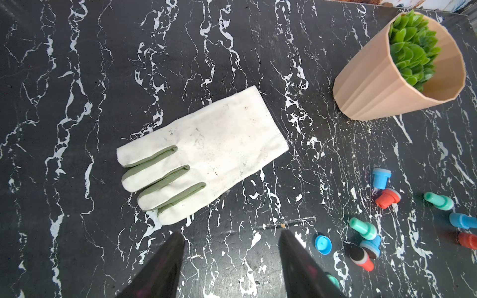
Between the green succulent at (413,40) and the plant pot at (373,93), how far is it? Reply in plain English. About 2.9 inches.
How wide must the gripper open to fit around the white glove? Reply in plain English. About 5.3 inches across.
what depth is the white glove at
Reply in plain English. The camera is 10.6 inches from the white glove.
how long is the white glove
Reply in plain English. 9.7 inches.
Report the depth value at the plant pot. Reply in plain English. Maybe 10.2 inches.
